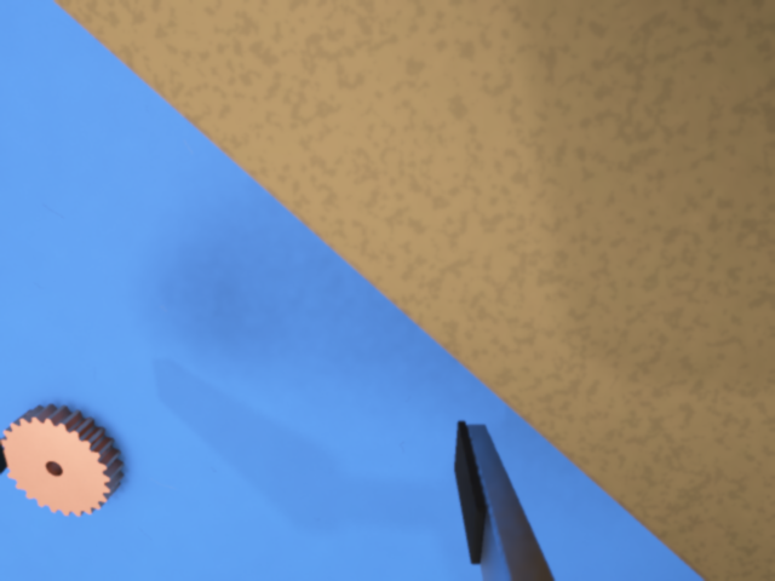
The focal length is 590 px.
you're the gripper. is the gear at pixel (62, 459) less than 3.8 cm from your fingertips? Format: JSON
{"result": false}
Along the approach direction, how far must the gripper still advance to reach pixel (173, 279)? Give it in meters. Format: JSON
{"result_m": 0.046}
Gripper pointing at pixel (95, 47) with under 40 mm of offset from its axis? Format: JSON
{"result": false}
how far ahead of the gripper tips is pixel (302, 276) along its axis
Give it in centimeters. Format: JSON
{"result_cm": 3.9}
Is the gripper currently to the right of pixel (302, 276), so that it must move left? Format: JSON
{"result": false}
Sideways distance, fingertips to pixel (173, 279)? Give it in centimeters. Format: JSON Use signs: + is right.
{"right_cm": -2.4}
